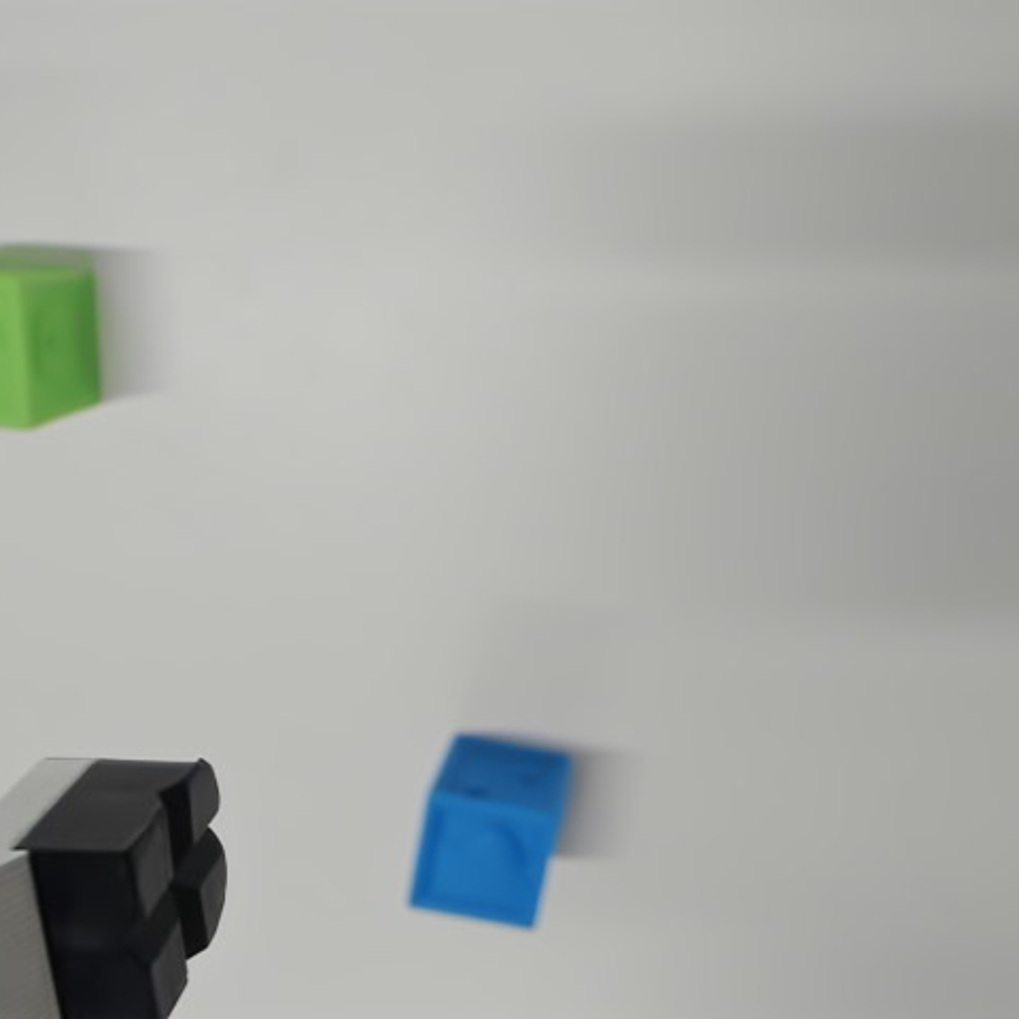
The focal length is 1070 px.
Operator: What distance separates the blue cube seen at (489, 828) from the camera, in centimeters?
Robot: Looks like 43.7 cm.
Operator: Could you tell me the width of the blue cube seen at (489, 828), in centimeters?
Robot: Something like 5.4 cm.
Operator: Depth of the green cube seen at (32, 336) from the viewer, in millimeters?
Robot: I'd estimate 390 mm.
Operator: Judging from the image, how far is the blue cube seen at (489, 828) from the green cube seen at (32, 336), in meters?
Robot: roughly 0.252 m
